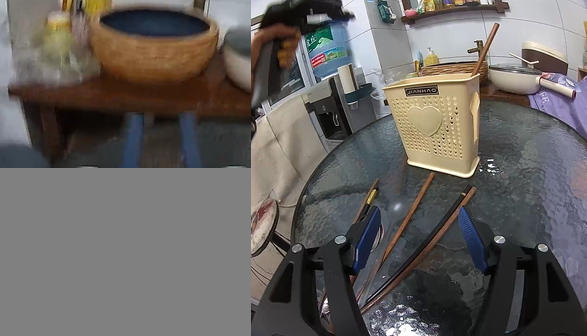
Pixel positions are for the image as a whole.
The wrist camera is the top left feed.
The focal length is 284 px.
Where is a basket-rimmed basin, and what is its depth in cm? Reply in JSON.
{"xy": [154, 43], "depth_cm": 68.5}
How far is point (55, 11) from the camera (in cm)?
103.3
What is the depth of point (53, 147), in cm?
80.1
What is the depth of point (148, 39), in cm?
69.1
